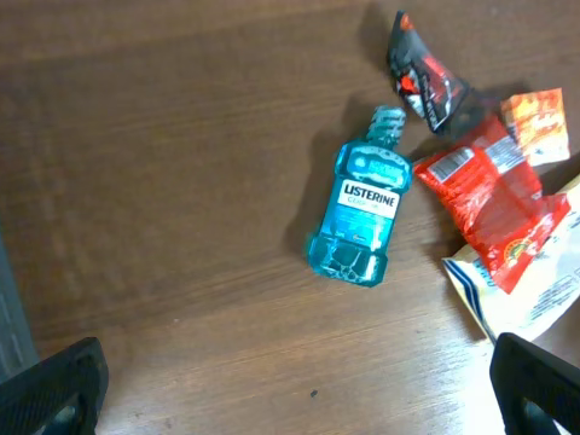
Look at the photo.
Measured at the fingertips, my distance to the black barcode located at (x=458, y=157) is 34.8 centimeters.
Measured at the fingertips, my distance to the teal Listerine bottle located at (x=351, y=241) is 28.7 centimeters.
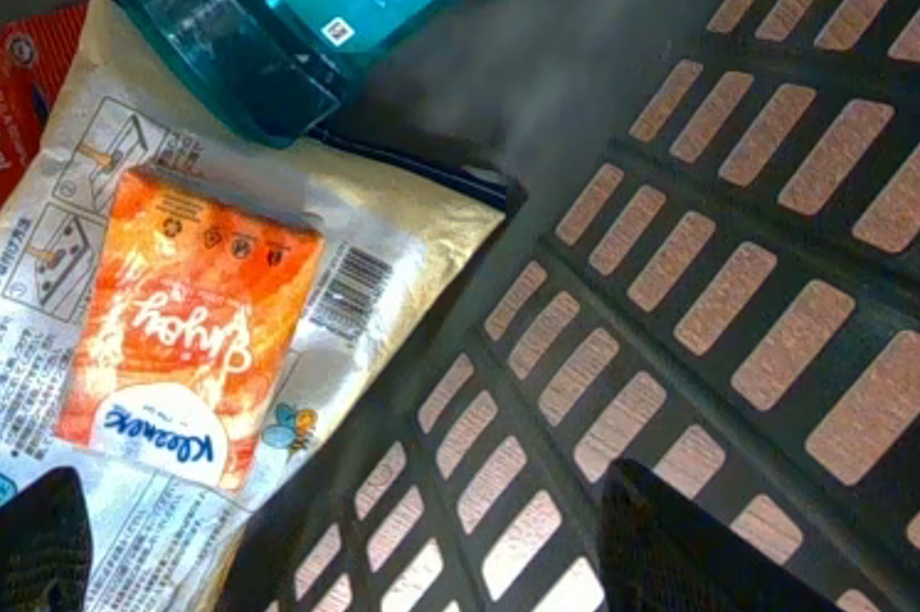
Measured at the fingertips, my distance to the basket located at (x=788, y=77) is 15.3 centimeters.
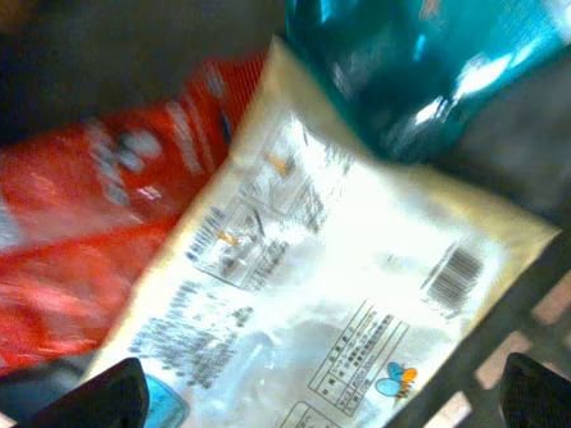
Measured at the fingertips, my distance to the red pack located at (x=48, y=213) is 11.6 centimeters.
